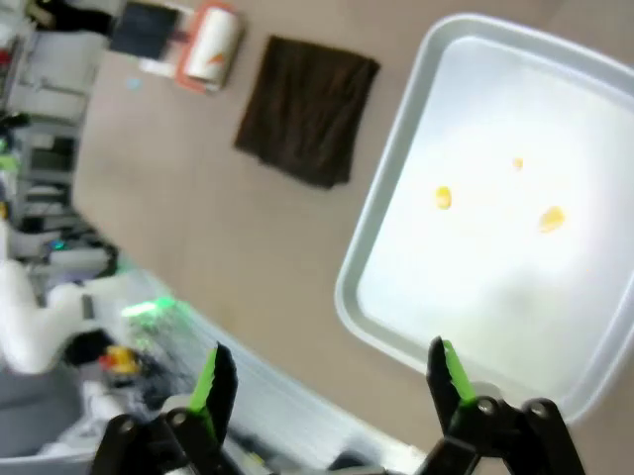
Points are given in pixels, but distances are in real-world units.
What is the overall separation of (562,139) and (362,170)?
0.214m

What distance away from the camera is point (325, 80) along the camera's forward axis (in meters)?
0.385

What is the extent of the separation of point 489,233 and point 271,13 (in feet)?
1.321

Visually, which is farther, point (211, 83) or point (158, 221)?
point (158, 221)

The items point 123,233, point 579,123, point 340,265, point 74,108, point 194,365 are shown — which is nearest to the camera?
point 579,123

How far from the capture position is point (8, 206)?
1579mm

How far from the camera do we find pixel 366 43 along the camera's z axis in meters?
0.370

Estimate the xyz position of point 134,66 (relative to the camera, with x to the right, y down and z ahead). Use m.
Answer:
(-0.368, -0.359, 0.602)

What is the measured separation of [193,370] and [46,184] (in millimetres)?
1713

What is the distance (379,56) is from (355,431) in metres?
0.577

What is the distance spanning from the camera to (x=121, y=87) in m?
0.628

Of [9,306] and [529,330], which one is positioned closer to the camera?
[529,330]

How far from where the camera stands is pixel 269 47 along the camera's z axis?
16.49 inches

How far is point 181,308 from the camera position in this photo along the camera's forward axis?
76.8cm

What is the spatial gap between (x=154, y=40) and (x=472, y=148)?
0.429 m

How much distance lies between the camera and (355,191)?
0.391m

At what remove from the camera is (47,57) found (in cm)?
284.4

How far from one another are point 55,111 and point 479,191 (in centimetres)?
319.7

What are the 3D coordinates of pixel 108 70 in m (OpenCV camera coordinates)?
(-0.474, -0.396, 0.660)

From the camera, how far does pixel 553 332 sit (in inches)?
11.45

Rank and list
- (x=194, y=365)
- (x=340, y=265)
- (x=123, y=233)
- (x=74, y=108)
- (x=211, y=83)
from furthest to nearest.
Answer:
(x=74, y=108) > (x=194, y=365) > (x=123, y=233) > (x=211, y=83) > (x=340, y=265)

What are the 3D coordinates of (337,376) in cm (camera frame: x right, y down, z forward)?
(2.5, 16.1, 41.8)

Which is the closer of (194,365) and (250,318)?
(250,318)
